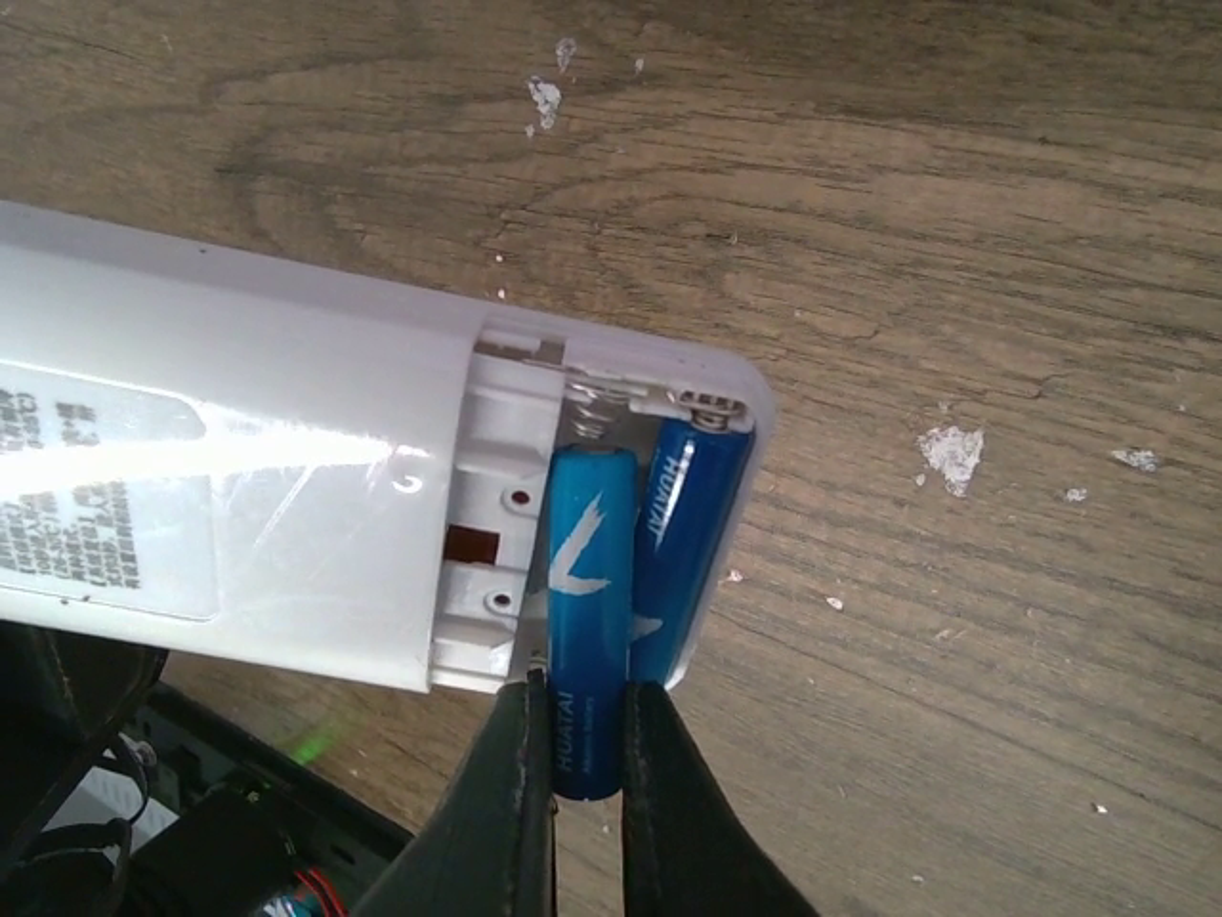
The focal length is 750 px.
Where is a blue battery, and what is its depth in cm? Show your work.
Pixel: (592, 486)
Edge pixels: (579, 799), (593, 450)
Size in pixels = √((593 - 579)² + (799 - 450)²) = 349 px
True size ≈ 4.3 cm
Distance from the camera = focal length · true size / size in pixels = 750 · 4.3 / 349 = 9.2 cm
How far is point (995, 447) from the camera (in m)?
0.203
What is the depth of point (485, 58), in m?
0.236
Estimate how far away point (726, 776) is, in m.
0.270
